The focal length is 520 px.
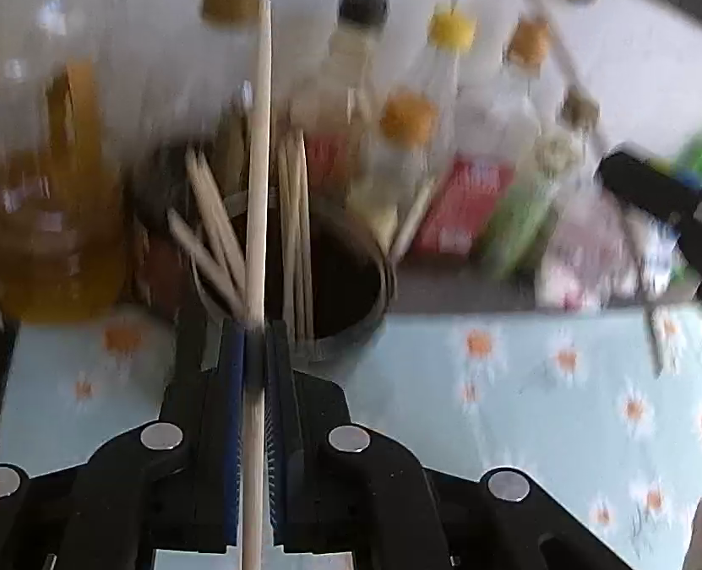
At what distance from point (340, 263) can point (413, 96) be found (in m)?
0.12

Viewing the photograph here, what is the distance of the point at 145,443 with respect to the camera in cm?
7.5

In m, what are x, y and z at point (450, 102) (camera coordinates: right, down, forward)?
(0.076, -0.128, 0.357)

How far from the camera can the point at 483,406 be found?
1.412 feet

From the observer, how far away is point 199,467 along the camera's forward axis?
77mm

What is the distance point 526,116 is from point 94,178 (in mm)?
318

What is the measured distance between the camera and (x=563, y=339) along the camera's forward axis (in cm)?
50.5

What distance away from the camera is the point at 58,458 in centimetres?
29.6

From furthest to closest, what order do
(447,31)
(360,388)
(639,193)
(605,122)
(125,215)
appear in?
(605,122) > (360,388) > (125,215) > (447,31) > (639,193)

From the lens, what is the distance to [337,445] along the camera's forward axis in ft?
0.27

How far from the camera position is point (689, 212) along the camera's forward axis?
0.16 m

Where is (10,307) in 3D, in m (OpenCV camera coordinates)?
(-0.252, 0.025, 0.332)

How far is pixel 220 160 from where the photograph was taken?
0.28m

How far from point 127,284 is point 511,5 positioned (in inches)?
15.01

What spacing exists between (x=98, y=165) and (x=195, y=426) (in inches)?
9.33

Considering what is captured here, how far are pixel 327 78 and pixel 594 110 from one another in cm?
23.4

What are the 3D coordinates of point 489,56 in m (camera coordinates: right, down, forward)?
(0.121, -0.181, 0.390)

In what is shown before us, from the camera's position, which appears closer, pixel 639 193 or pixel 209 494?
pixel 209 494

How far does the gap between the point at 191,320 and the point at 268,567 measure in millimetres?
179

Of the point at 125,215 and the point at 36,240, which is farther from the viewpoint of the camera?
the point at 125,215

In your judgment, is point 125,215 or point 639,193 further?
point 125,215

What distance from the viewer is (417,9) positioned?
34.8 cm

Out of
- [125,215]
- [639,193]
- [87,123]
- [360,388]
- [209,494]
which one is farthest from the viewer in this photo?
[360,388]
